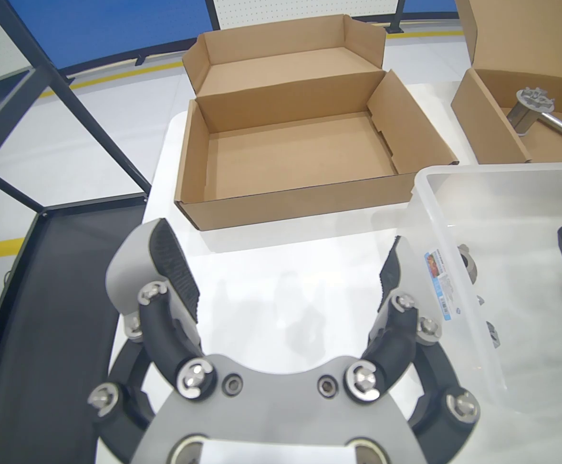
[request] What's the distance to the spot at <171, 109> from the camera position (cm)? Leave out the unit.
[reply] 130.1
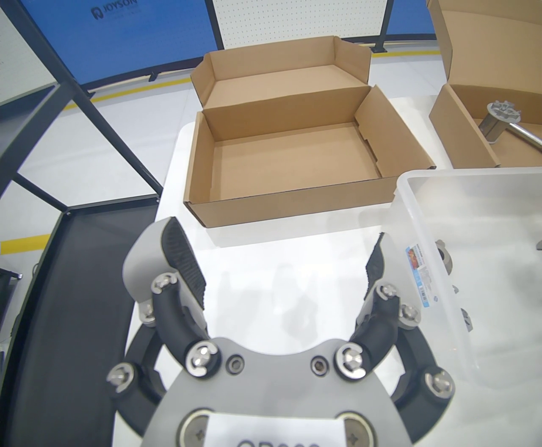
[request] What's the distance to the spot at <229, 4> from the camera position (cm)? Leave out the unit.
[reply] 89.2
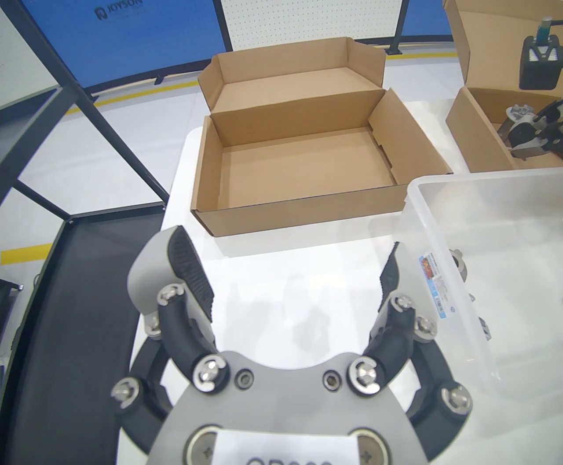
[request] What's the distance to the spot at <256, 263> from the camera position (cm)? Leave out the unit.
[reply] 28.9
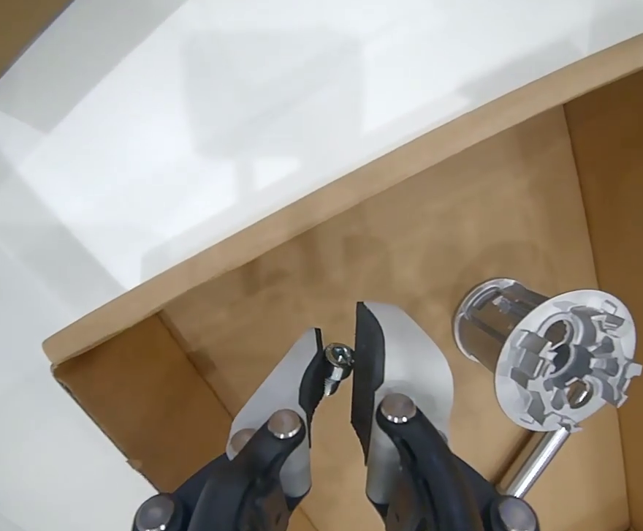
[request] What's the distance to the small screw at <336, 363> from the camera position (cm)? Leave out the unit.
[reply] 11.3
